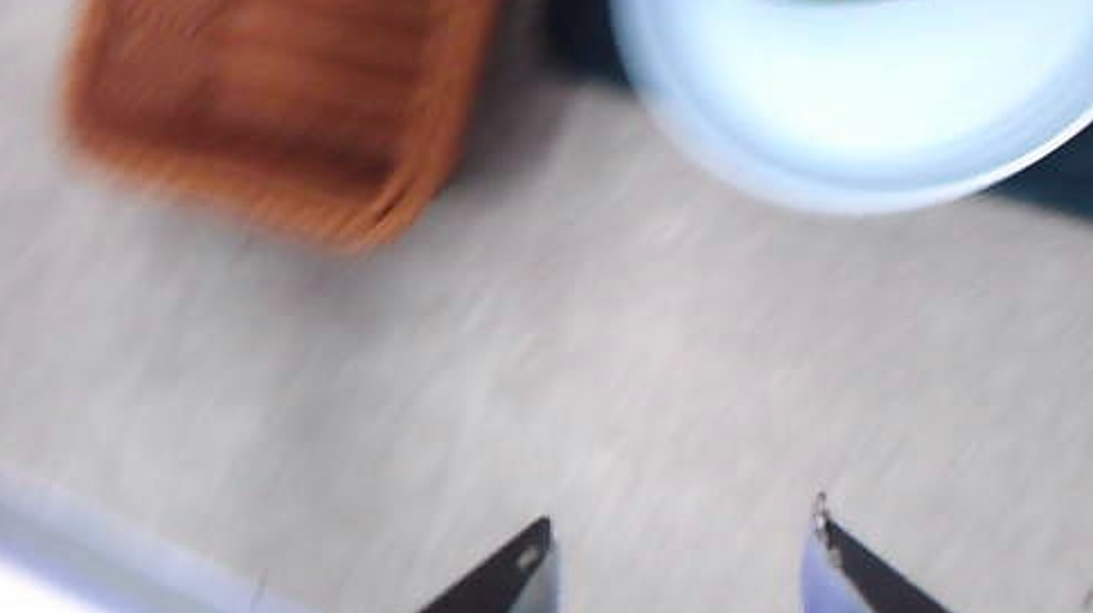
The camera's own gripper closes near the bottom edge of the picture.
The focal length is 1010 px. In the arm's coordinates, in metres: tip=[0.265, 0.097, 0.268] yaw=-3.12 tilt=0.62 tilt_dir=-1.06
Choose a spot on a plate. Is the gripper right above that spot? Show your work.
Plate: at (902, 102)
Going straight down, the gripper lands at: (912, 548)
Gap right in the image ~ 0.001 m
Gap up in the image ~ 0.162 m
Image right, in the arm's axes = (cos(yaw), sin(yaw)) = (cos(-3.12), sin(-3.12)) = (-1.000, -0.022)
Image up, in the arm's axes = (-sin(yaw), cos(yaw)) = (0.022, -1.000)
Move = gap right * image right + gap up * image up = 0.001 * (-1.000, -0.022) + 0.162 * (0.022, -1.000) = (0.003, -0.162) m
Goal = tip + move = (0.265, 0.097) + (0.003, -0.162) = (0.268, -0.065) m
Distance to move = sqrt(0.003**2 + (-0.162)**2) = 0.162 m
Lined up (within 0.02 m)? 0.162 >= 0.02, so no
